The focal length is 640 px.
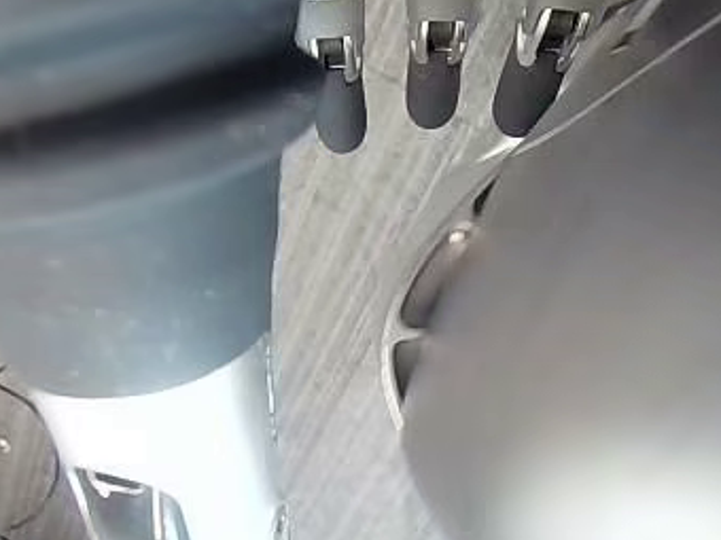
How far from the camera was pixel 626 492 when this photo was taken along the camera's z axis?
0.129 meters

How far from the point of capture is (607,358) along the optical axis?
0.147 metres

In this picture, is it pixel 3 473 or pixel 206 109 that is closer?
pixel 206 109

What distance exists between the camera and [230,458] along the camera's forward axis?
0.224 ft

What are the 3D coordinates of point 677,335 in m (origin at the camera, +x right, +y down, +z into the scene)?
(0.065, 0.014, 0.134)

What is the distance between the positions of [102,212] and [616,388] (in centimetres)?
12.2

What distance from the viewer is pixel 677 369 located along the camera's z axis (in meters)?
0.131

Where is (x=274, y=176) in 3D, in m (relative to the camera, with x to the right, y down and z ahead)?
(-0.008, -0.009, 0.063)

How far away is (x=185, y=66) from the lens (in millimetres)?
51

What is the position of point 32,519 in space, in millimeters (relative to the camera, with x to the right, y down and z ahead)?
(-466, 352, 851)

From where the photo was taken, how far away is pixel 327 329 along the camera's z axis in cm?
63.5

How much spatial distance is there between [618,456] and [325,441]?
566 mm

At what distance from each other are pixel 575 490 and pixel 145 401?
11.1cm

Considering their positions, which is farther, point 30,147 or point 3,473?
point 3,473

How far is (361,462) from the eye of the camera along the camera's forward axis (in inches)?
26.30

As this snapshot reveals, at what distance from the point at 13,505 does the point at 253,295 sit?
3.227 feet

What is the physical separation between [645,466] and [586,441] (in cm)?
1.7

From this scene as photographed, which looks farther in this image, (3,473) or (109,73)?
(3,473)

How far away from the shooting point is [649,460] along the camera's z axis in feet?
0.416

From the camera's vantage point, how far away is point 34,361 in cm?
5.8

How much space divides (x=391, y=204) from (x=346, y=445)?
25.9 cm
